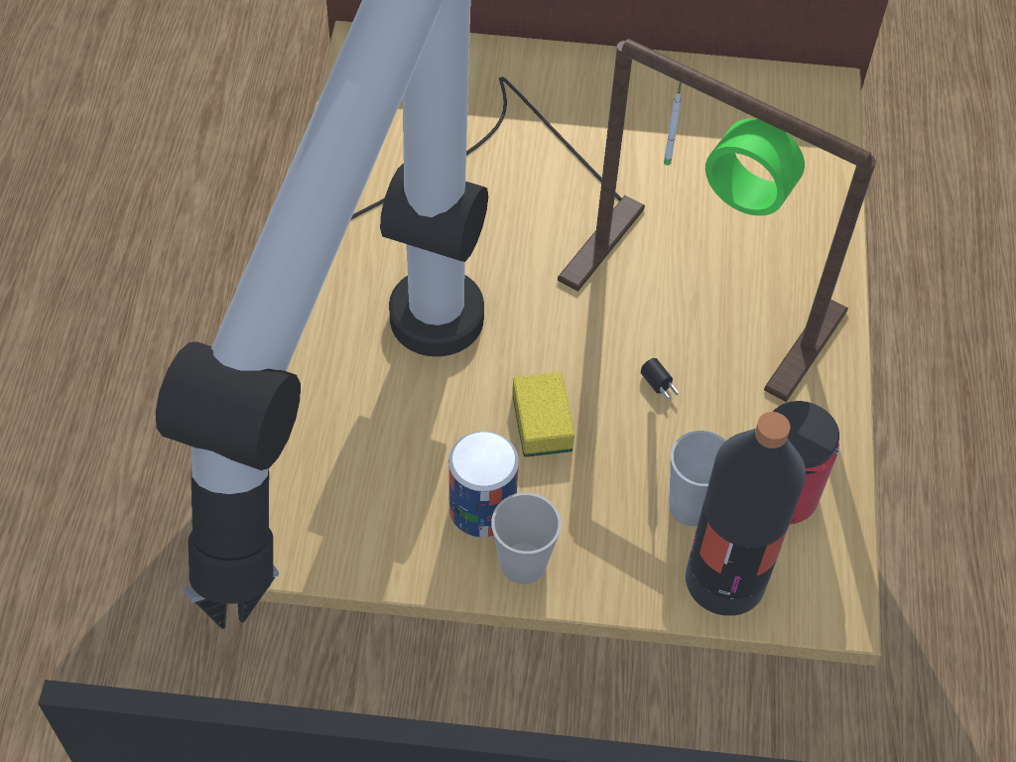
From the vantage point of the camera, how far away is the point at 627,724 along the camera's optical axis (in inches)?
94.12

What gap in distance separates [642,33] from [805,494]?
2.500ft

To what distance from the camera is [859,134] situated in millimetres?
2054

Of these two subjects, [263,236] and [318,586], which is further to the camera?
[318,586]

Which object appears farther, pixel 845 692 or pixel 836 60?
pixel 845 692

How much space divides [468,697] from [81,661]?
0.61 metres

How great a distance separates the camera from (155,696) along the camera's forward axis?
1190 mm

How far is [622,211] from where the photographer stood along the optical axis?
1.95 meters

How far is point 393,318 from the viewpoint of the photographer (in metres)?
1.82

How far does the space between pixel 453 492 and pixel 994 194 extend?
177.4 cm

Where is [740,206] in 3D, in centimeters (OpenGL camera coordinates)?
(25.0, 18.7, -166.0)

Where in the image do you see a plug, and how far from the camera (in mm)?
(658, 377), 1793 mm

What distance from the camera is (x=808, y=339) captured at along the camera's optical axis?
1.82 m

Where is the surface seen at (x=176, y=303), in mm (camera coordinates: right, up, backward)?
(-607, 142, -2823)

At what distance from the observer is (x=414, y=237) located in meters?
1.68

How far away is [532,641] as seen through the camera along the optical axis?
8.088ft

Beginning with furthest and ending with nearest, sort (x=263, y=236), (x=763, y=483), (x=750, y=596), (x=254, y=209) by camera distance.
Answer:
(x=254, y=209), (x=750, y=596), (x=763, y=483), (x=263, y=236)

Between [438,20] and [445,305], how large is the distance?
1.405 feet
